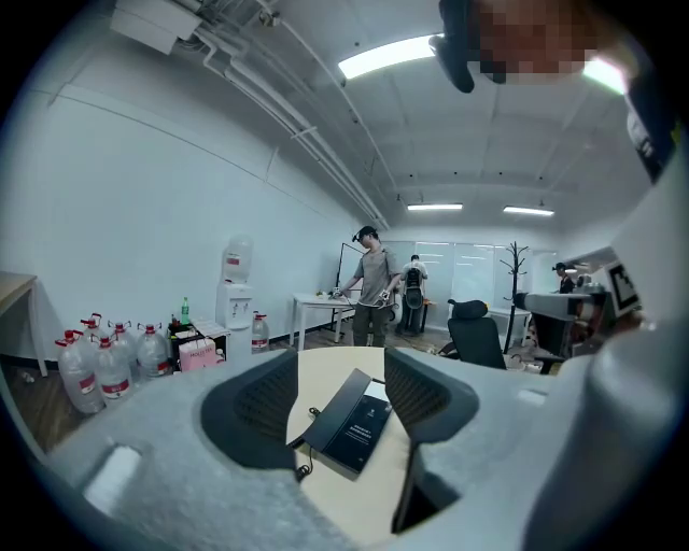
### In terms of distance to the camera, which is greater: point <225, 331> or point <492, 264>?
Point <492, 264>.

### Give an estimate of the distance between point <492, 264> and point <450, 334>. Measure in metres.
4.44 m.

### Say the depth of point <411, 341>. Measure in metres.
3.07 m.

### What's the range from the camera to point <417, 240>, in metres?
4.62 m.

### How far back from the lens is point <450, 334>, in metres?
0.86 m.

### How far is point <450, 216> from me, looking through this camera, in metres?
4.21 m.

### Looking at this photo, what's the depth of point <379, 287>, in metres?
1.77 m.

